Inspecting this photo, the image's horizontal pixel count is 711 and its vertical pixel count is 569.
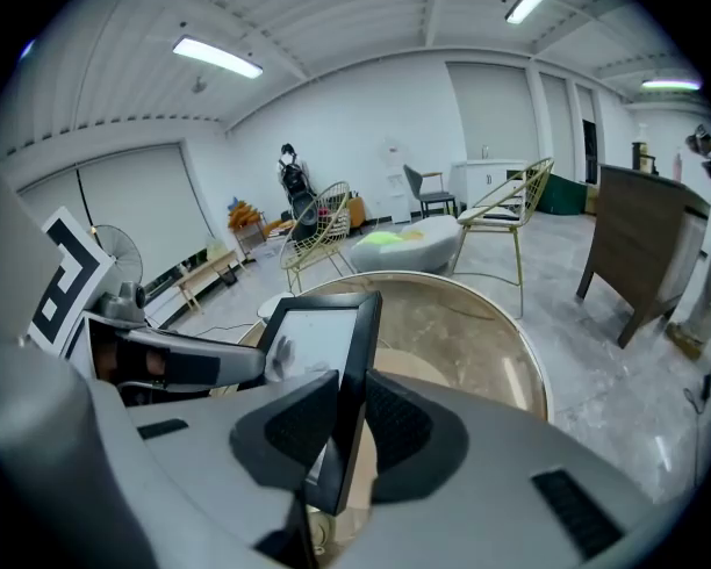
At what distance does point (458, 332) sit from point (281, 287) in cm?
157.3

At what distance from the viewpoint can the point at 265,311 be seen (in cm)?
27.9

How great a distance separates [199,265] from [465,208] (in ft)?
14.16

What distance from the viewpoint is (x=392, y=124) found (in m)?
2.01

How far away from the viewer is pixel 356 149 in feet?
7.56

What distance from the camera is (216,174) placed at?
7.381ft

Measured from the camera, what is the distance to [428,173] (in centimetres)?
208.0

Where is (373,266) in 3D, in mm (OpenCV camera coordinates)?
(116, -116, 1116)

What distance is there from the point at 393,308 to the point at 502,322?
284 mm

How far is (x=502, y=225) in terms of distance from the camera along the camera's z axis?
532 millimetres

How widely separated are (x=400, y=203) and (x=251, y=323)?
240.8cm

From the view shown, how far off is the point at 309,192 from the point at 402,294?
218.9 cm

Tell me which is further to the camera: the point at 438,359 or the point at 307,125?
the point at 307,125

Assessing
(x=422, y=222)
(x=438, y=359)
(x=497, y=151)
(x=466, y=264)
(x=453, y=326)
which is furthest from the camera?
(x=497, y=151)

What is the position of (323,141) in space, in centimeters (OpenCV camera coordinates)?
(-50.5, -227.1, 229.2)

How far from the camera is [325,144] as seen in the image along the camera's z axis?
2319 mm

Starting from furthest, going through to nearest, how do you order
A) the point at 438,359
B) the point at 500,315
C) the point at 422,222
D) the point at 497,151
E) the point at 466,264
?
1. the point at 497,151
2. the point at 422,222
3. the point at 466,264
4. the point at 438,359
5. the point at 500,315

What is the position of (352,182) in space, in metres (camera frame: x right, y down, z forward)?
(-0.048, -1.652, 2.608)

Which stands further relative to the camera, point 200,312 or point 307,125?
point 307,125

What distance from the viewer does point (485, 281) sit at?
0.96 metres

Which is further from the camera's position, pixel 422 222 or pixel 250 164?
pixel 250 164

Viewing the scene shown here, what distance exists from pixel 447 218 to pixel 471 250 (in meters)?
0.37

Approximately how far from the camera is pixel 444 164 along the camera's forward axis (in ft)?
7.12
